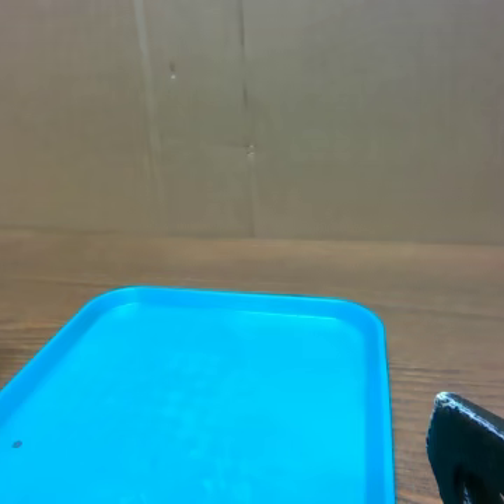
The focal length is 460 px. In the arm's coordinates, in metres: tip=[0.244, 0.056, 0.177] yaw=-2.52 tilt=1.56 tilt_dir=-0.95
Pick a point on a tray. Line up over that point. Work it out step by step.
Tray: pixel (213, 392)
Where the gripper would land: below the image
Error right in the image ≈ -0.016 m
Error up in the image ≈ 0.212 m
Image right, in the arm's axes = (cos(yaw), sin(yaw)) = (cos(-2.52), sin(-2.52)) = (-0.813, -0.582)
Image up, in the arm's axes = (-sin(yaw), cos(yaw)) = (0.582, -0.813)
Move = error right · image right + error up · image up = -0.016 · (-0.813, -0.582) + 0.212 · (0.582, -0.813) = (0.136, -0.163) m
Goal = tip + move = (0.244, 0.056) + (0.136, -0.163) = (0.380, -0.107) m
Length of the move = √(0.136² + (-0.163)²) = 0.212 m
Lined up before moving (within 0.02 m)? 0.212 ≥ 0.02, so no
